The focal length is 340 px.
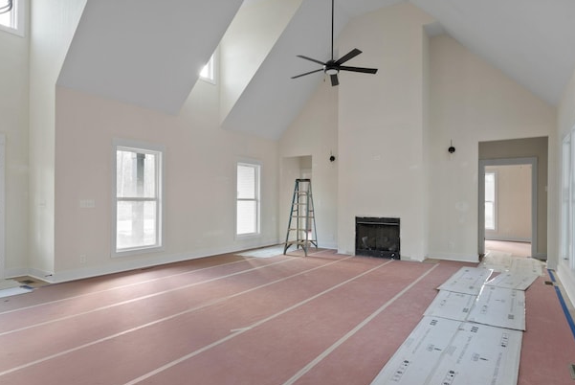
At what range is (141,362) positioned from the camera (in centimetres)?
261

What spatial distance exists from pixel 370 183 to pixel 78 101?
18.4 ft

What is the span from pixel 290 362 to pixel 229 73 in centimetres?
642

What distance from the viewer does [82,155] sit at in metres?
5.32

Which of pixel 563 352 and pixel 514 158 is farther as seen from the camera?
pixel 514 158

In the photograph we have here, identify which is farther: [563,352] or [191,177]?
[191,177]

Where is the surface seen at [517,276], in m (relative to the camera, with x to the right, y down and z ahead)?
(3.78, 1.38, 5.62)

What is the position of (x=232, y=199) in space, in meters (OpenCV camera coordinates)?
(-1.29, 0.17, 7.94)

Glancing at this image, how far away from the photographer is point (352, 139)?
7.73 meters

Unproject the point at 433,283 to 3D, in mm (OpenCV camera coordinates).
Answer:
(2165, 1353, 5043)

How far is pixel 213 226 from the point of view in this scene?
7.51 metres

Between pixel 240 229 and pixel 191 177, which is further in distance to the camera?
pixel 240 229

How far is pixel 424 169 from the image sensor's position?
7089 millimetres

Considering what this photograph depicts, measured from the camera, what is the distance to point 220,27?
5.88 meters

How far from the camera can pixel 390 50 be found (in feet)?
23.9

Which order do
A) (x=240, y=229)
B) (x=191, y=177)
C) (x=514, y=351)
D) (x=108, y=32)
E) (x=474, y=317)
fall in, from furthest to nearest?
(x=240, y=229) > (x=191, y=177) > (x=108, y=32) > (x=474, y=317) > (x=514, y=351)

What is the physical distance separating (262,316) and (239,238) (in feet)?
15.2

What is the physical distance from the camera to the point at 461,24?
5834mm

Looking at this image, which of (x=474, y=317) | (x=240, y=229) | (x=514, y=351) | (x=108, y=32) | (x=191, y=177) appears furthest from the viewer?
(x=240, y=229)

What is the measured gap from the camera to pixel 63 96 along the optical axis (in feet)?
16.8

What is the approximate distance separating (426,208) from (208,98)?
519 centimetres

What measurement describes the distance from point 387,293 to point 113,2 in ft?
17.5

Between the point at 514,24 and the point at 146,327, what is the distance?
218 inches
